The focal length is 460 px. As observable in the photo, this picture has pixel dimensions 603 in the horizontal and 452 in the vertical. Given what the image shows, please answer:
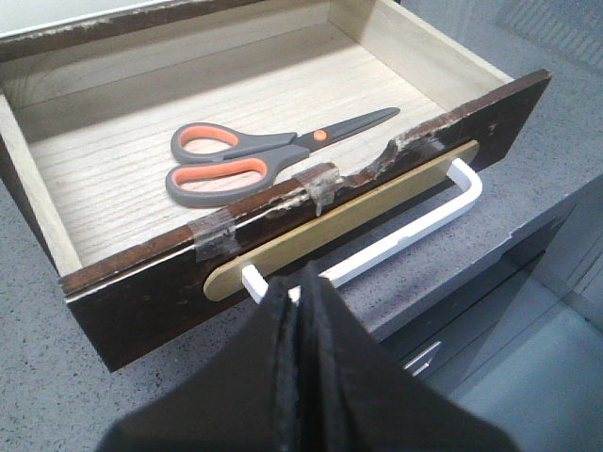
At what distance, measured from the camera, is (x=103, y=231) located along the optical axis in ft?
0.947

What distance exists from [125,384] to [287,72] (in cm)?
28.3

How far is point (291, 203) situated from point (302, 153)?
11.7 centimetres

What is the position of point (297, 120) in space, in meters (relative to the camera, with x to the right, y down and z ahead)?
(-0.004, -0.068, 0.369)

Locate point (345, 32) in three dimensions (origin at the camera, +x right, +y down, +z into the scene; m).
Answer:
(0.042, -0.169, 0.454)

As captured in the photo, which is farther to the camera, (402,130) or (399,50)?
(399,50)

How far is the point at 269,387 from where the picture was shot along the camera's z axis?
0.064 m

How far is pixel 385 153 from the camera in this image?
0.257 m

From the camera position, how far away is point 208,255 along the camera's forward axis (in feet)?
0.697

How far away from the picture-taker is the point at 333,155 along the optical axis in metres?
0.342

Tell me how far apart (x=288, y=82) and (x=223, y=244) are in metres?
0.227

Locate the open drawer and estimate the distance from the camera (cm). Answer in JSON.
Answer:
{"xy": [141, 307], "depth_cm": 20.9}

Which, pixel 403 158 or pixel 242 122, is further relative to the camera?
pixel 242 122

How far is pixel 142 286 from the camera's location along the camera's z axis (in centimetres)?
19.9

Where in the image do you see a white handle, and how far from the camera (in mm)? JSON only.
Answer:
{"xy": [415, 230], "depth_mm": 259}

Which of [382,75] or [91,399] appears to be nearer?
[91,399]

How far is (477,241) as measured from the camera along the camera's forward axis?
43.7 cm

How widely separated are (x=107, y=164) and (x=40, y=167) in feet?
0.144

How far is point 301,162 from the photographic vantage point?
337mm

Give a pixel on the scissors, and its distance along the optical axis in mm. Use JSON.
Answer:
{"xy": [254, 155], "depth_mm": 328}
